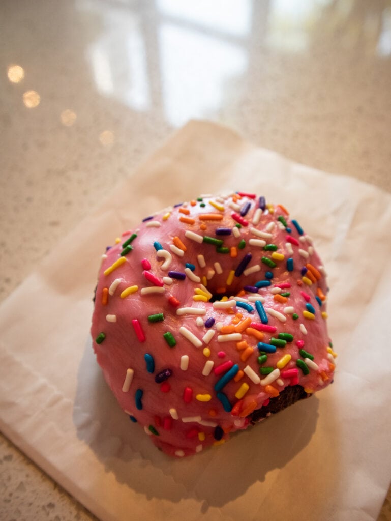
For the donut seen at (212, 319), the width is 8.3 cm.
In camera coordinates, the donut seen at (212, 319) has a depth of 20.2 cm.
